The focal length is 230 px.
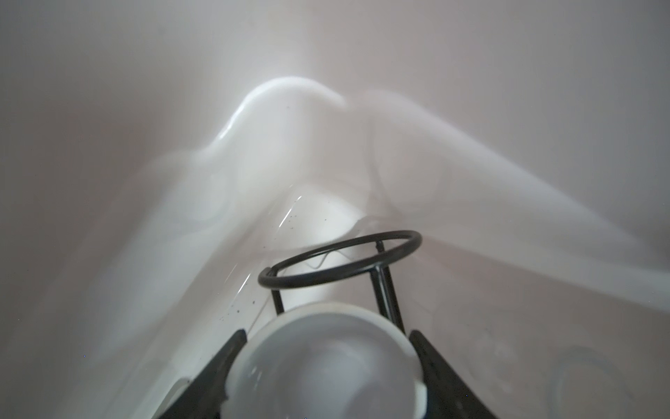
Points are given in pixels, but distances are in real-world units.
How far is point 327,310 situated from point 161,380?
0.510 feet

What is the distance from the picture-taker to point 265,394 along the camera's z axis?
0.074 metres

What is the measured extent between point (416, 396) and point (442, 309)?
120 mm

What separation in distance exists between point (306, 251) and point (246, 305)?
2.16 inches

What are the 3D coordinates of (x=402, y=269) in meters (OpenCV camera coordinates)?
(0.056, 0.042, 0.174)

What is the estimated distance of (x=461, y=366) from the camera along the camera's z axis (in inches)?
6.49

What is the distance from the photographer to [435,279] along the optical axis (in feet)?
0.568

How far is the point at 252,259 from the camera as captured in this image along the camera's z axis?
0.562 ft

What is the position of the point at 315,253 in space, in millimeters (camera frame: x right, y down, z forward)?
(-8, 30, 169)

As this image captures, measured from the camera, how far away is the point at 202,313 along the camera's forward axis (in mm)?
162

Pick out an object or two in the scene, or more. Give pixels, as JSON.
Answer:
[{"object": "black wire ring stand", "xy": [340, 261]}, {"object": "white cup", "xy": [326, 366]}]

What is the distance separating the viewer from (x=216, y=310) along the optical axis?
16.6 cm

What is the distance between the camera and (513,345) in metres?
0.167

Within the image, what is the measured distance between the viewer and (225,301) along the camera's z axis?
0.167 meters

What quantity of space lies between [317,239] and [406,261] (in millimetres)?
68
